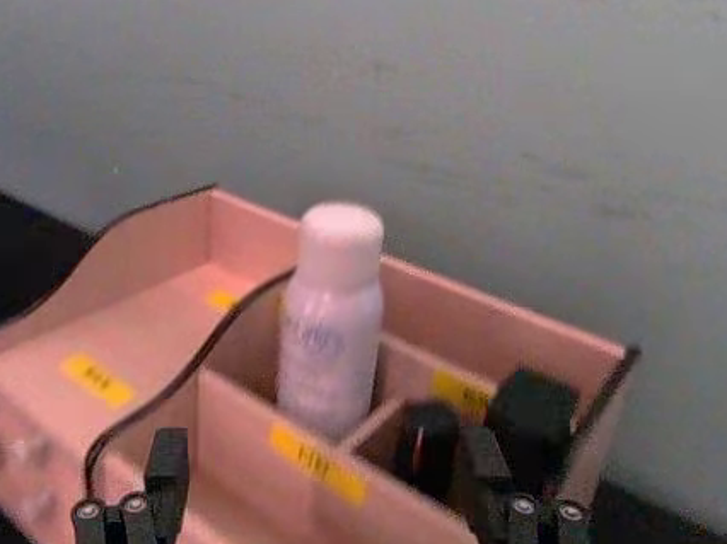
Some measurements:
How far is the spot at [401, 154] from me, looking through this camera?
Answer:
about 45 cm
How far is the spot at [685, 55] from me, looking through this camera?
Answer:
about 34 cm
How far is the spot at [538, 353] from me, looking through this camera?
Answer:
about 34 cm
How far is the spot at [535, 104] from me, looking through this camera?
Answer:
about 39 cm
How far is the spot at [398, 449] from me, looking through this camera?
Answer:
about 29 cm
